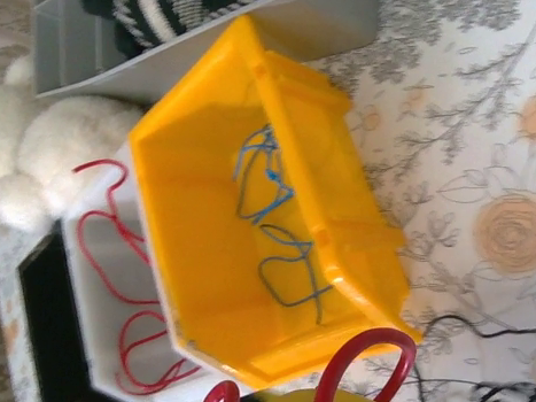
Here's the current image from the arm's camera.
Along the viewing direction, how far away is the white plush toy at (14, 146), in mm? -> The camera is 379 mm from the white plush toy at (14, 146).
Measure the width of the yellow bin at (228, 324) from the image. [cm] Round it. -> 13 cm or so.
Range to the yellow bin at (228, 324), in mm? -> Roughly 275 mm.
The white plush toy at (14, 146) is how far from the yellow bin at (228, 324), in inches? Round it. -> Close to 10 in.
